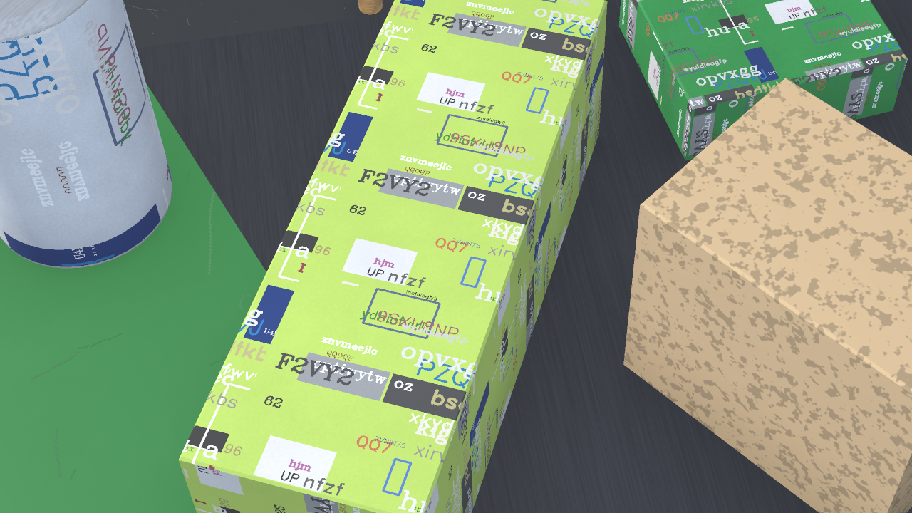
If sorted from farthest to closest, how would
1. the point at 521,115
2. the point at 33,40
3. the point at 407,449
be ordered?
the point at 521,115 > the point at 33,40 > the point at 407,449

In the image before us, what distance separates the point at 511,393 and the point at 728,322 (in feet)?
0.293

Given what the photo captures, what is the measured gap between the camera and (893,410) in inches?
16.84

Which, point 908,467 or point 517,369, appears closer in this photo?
point 908,467

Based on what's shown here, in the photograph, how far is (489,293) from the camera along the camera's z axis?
0.461 metres

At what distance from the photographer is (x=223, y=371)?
0.447 meters

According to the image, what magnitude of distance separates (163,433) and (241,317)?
0.052 metres

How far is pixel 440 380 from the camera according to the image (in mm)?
443

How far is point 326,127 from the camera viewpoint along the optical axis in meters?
0.597

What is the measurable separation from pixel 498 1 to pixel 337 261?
12.1 cm

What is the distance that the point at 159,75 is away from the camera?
61.7 cm

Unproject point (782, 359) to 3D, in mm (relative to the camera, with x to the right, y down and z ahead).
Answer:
(95, 30, 453)

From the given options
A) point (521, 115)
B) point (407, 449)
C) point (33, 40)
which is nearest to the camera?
point (407, 449)

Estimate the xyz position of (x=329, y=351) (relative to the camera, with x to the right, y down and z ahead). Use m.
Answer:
(-0.037, 0.028, 0.450)

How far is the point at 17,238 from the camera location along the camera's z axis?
21.56 inches

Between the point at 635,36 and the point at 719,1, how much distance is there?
0.116 ft

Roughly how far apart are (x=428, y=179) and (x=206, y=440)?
111mm

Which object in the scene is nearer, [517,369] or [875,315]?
[875,315]

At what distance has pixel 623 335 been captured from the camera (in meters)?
0.536

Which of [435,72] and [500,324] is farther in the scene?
[435,72]

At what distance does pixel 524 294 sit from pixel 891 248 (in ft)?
0.387

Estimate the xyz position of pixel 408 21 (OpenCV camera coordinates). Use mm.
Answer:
(-16, -80, 530)

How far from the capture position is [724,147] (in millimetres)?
470
